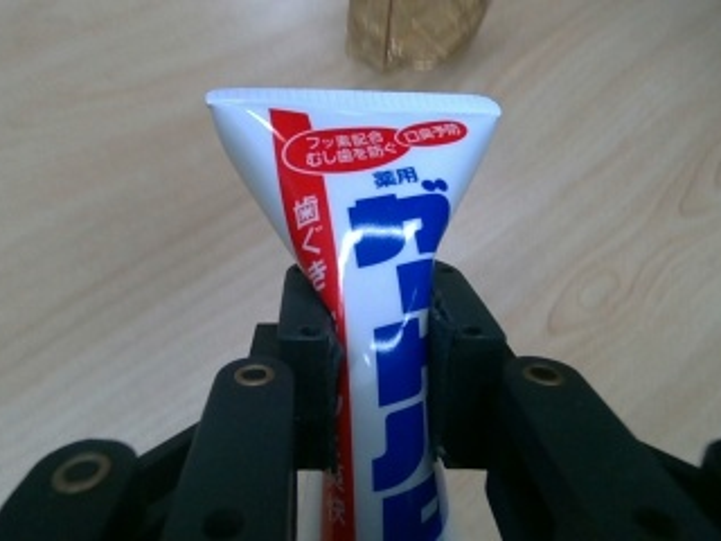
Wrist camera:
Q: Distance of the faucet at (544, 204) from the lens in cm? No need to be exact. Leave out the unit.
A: Not in frame.
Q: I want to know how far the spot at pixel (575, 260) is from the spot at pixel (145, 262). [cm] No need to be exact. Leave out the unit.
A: 19
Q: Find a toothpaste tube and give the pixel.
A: (381, 226)
